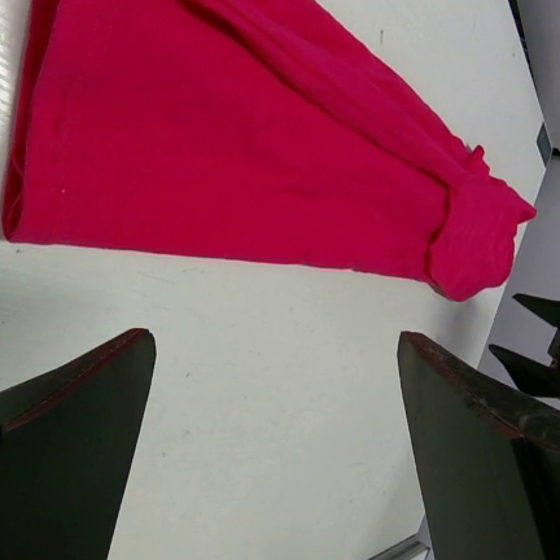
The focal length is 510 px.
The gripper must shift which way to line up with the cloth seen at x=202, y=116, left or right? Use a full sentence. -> For alignment with the cloth seen at x=202, y=116, the direction of travel is left.
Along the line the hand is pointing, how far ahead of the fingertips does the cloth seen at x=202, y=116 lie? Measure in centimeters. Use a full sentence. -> The axial distance from the jaws to the cloth seen at x=202, y=116 is 16.0 cm.
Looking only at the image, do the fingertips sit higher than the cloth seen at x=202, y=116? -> No.
